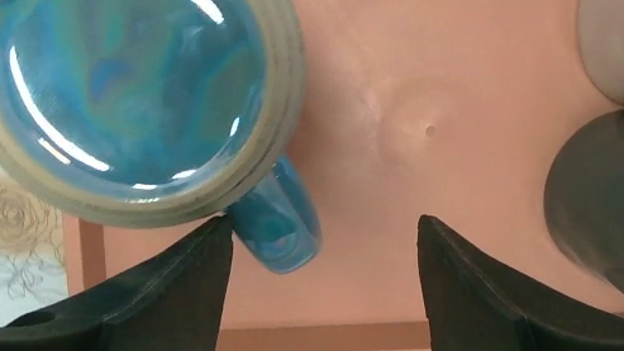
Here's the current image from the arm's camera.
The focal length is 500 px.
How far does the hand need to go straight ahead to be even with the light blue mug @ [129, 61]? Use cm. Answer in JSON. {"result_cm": 1.0}
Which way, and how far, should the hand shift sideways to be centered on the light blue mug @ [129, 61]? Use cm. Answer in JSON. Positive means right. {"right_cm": -4.5}
